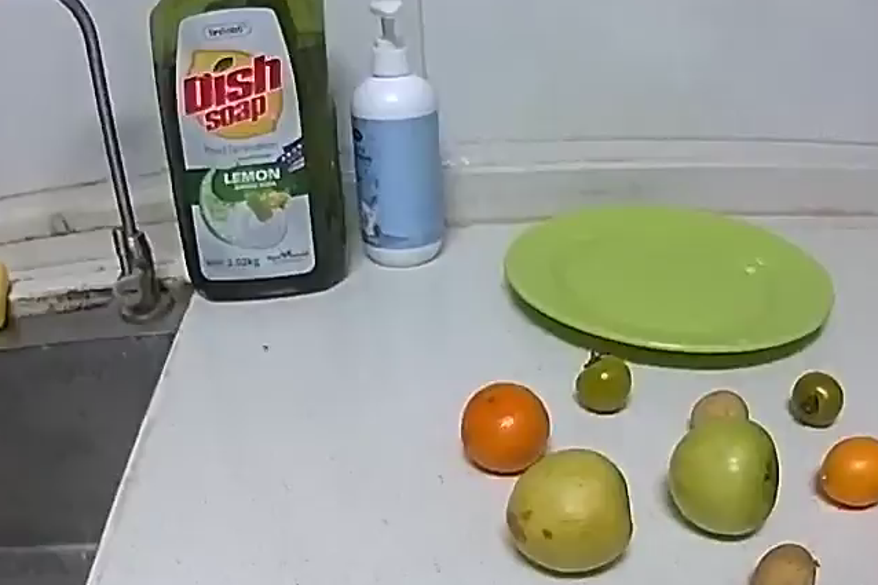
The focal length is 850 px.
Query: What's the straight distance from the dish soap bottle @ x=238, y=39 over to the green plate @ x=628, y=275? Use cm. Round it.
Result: 30 centimeters
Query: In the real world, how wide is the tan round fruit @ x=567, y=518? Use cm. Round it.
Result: 5 centimeters
